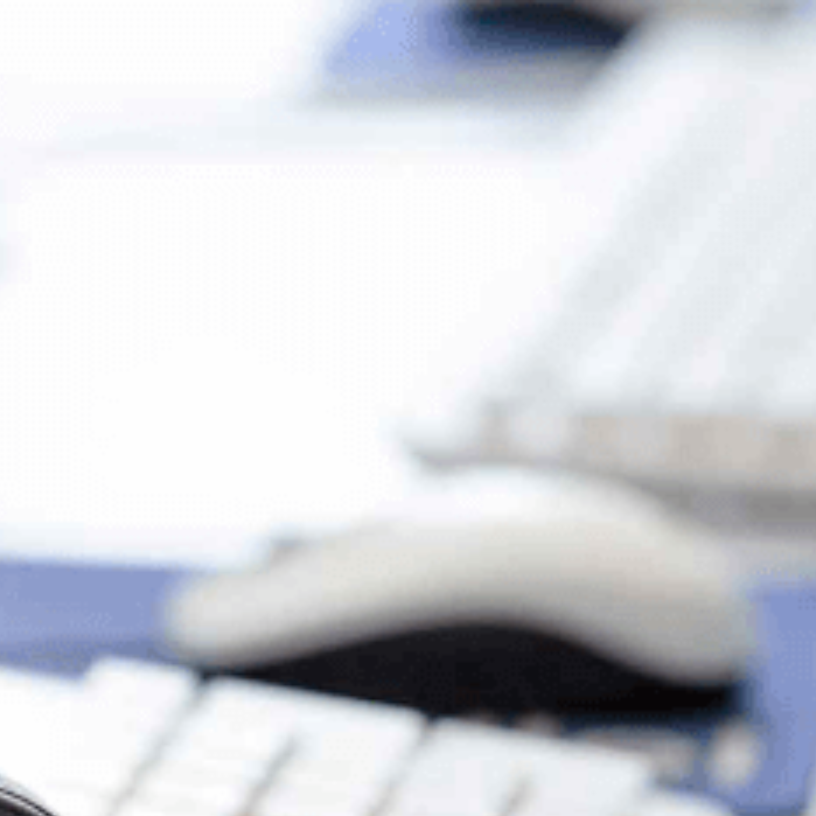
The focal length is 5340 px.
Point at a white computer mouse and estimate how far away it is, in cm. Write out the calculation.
Position in the image: (488, 607)
Opposite edges: (166, 607), (740, 600)
Size in the image = √((740 - 166)² + (607 - 600)²) = 574 px
Actual size ≈ 11.3 cm
Distance from the camera = focal length · actual size / size in the image = 5340 · 11.3 / 574 = 105.1 cm
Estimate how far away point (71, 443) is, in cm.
123.7
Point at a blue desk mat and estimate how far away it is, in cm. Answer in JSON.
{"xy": [47, 635], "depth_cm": 109.6}
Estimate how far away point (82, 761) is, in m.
0.954
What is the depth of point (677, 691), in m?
1.066
